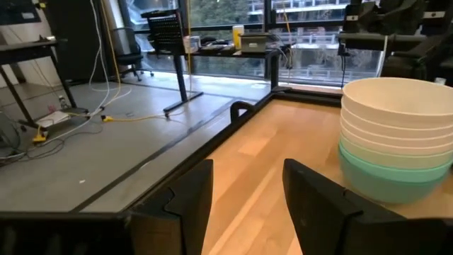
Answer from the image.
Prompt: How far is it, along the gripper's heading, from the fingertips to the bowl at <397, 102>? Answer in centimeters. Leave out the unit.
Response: 27.2

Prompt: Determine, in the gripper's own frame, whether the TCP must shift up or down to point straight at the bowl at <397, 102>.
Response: down

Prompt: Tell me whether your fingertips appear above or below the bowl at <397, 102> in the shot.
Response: below

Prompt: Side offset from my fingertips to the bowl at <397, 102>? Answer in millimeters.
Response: 268 to the right

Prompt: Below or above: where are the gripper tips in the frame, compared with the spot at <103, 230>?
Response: above

